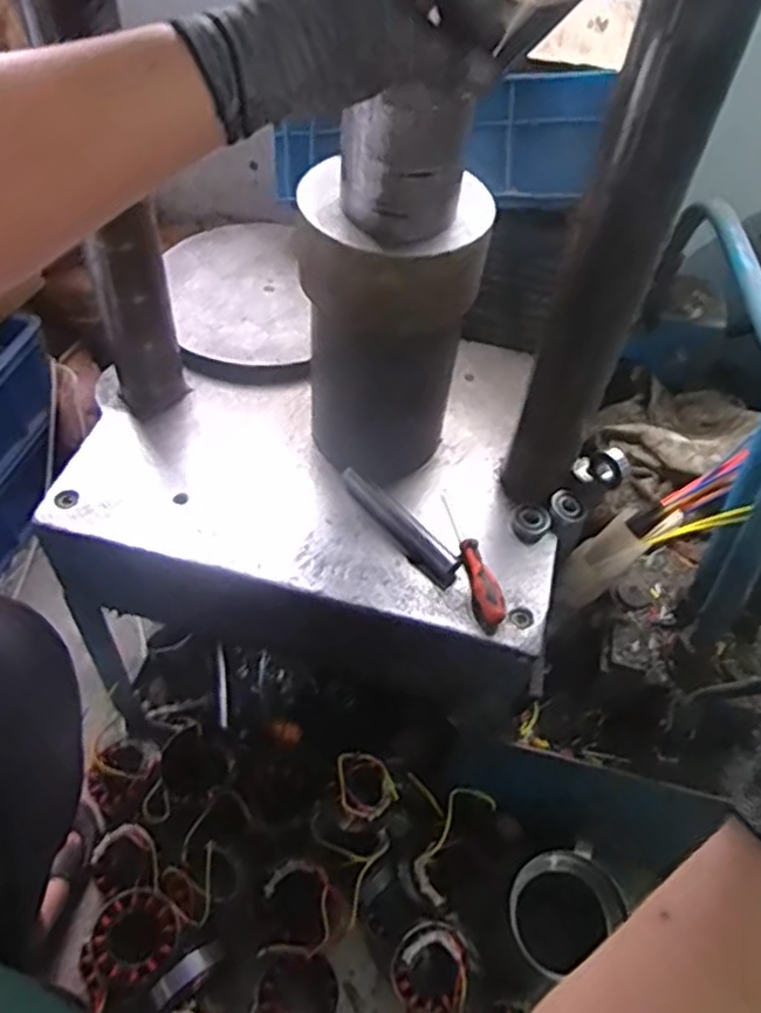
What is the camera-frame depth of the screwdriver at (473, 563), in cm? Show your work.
Edges: (446, 494), (487, 635)
Real size parallel to the image plane ≈ 13.1 cm
Size in the image = √((487 − 446)² + (635 − 494)²) = 147 px
Focal length ≈ 750 px
Depth = focal length × real size / size in the image = 750 × 13.1 / 147 = 66.8 cm
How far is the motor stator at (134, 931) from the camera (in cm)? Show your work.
Edges: (129, 889), (129, 986)
Real size parallel to the image plane ≈ 10.2 cm
Size in the image = 986 − 889 = 97 px
Depth = focal length × real size / size in the image = 750 × 10.2 / 97 = 78.9 cm
